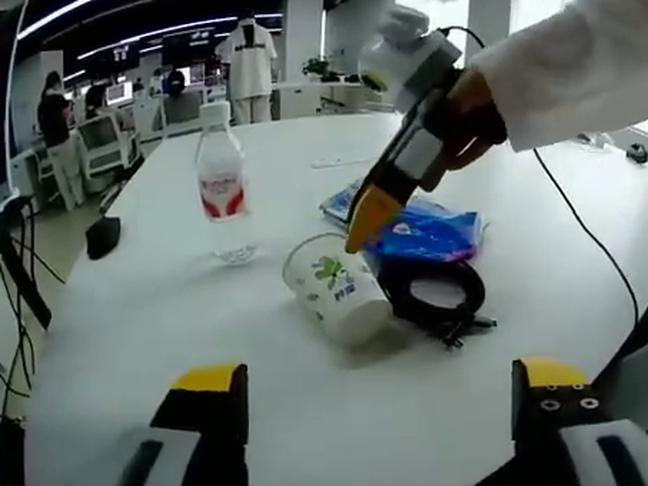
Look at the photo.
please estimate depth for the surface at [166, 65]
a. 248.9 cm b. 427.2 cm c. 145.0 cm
a.

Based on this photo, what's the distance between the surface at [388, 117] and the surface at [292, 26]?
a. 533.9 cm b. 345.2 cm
a.

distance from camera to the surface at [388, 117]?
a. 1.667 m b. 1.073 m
b.

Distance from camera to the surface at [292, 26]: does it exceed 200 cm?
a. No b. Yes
b.

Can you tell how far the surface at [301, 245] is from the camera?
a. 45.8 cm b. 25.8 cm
b.

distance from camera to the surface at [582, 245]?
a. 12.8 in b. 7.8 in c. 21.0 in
a.

